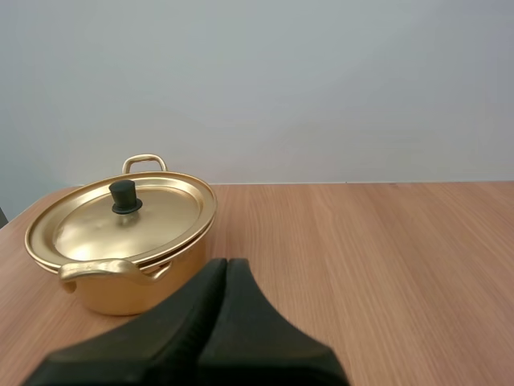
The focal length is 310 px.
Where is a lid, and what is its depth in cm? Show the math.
Pixel: (136, 217)
Edge pixels: (45, 267), (196, 178)
Span in the image = sqrt((196 - 45)^2 + (267 - 178)^2) = 175 px
Actual span: about 16.8 cm
Distance from the camera = focal length * actual span / span in the image = 310 * 16.8 / 175 = 29.8 cm
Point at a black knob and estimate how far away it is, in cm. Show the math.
Pixel: (122, 189)
Edge pixels: (123, 180), (128, 213)
Span in the image = sqrt((128 - 123)^2 + (213 - 180)^2) = 33 px
Actual span: about 3.2 cm
Distance from the camera = focal length * actual span / span in the image = 310 * 3.2 / 33 = 30.1 cm
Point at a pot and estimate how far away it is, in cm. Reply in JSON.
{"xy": [122, 241], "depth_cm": 26.0}
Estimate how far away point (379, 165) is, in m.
0.488
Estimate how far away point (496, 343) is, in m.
0.249
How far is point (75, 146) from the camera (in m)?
0.483
